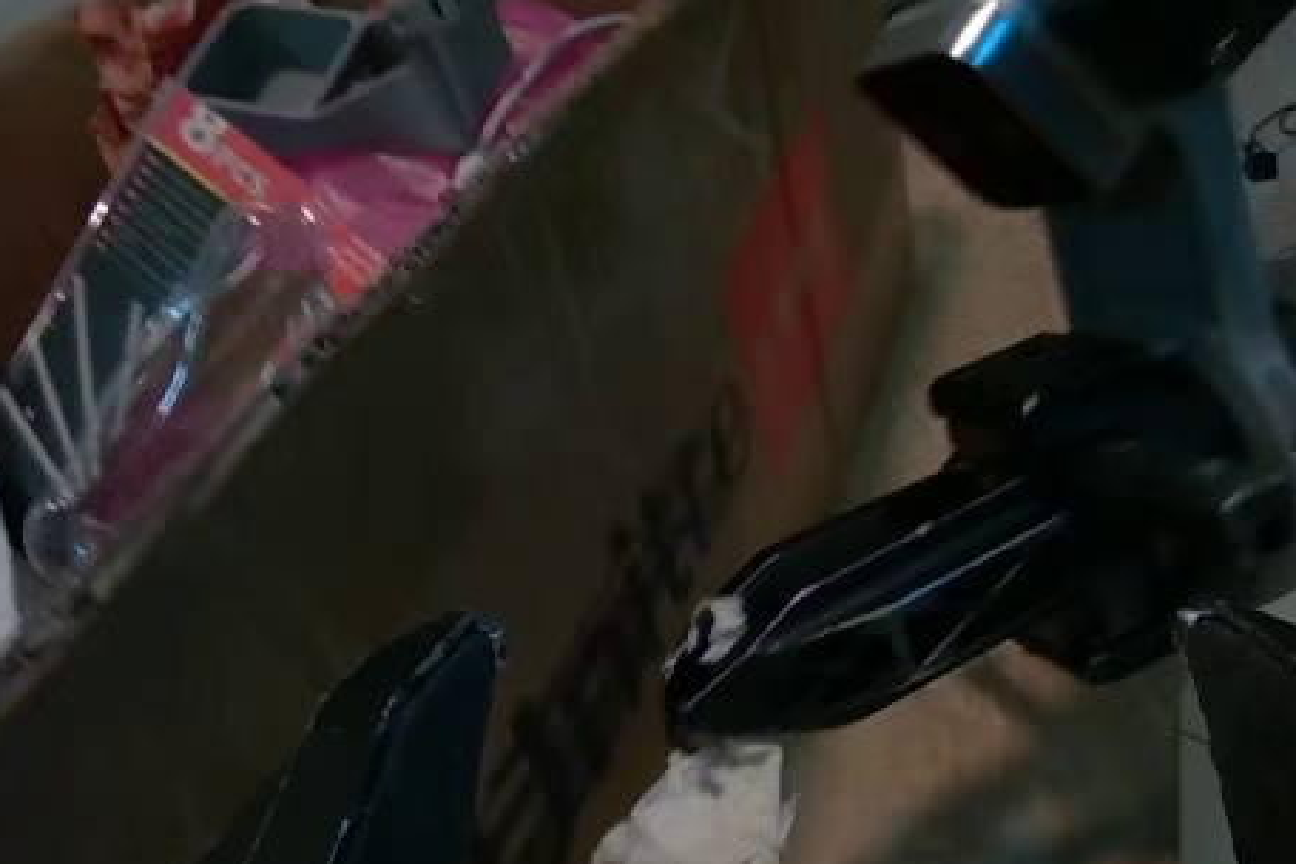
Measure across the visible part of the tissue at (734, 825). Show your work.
Real size ≈ 2.4 cm
Edges: (645, 793), (787, 844)
Size in pixels = √((787 − 645)² + (844 − 793)²) = 151 px
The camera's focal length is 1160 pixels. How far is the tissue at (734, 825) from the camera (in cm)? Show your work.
Distance = focal length × real size ÷ size in pixels = 1160 × 2.4 ÷ 151 = 18.4 cm
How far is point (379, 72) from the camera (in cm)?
30.7
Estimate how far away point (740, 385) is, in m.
0.269
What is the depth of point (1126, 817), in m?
0.258
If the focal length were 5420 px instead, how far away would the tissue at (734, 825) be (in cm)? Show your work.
Distance = focal length × real size ÷ size in pixels = 5420 × 2.4 ÷ 151 = 86.1 cm
